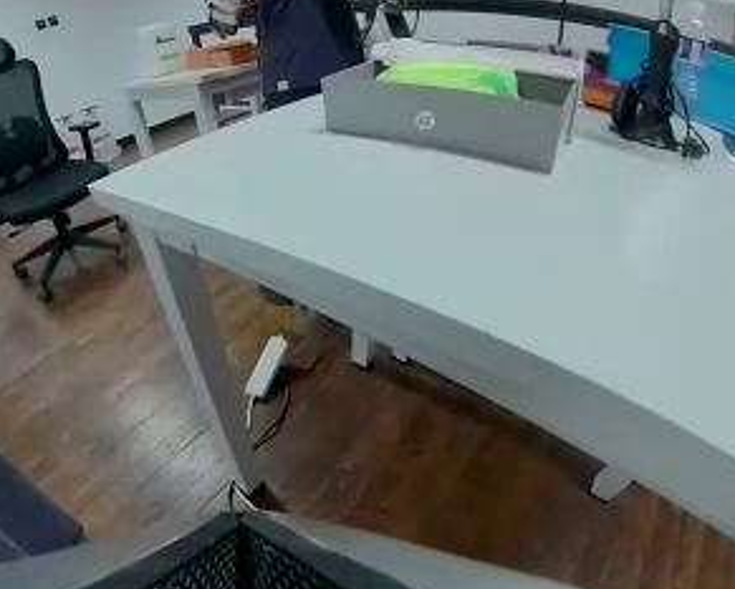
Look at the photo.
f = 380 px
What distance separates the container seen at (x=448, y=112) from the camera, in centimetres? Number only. 34.9
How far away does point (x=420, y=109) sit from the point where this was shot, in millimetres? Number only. 360
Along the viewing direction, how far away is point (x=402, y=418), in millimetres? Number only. 1018
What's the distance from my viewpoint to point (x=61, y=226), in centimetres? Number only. 141.7
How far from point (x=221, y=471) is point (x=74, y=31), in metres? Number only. 3.812
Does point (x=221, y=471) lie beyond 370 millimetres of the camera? Yes
